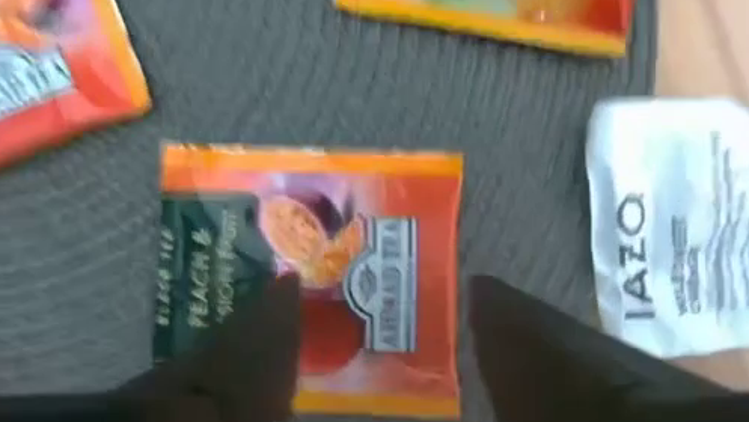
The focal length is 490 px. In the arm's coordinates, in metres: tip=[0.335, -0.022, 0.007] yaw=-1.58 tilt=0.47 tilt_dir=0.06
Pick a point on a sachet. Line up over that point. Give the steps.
Sachet: at (311, 278)
Spot straight below the gripper: (389, 293)
Gap right in the image ~ -0.019 m
Gap up in the image ~ 0.004 m
Image right, in the arm's axes = (cos(yaw), sin(yaw)) = (cos(-1.58), sin(-1.58)) = (-0.009, -1.000)
Image up, in the arm's axes = (-sin(yaw), cos(yaw)) = (1.000, -0.009)
Move = gap right * image right + gap up * image up = -0.019 * (-0.009, -1.000) + 0.004 * (1.000, -0.009) = (0.004, 0.019) m
New position = tip + move = (0.335, -0.022) + (0.004, 0.019) = (0.339, -0.003) m
Distance to move = sqrt(0.004**2 + 0.019**2) = 0.019 m
Lined up to begin with (within 0.02 m)? 0.019 < 0.02, so yes
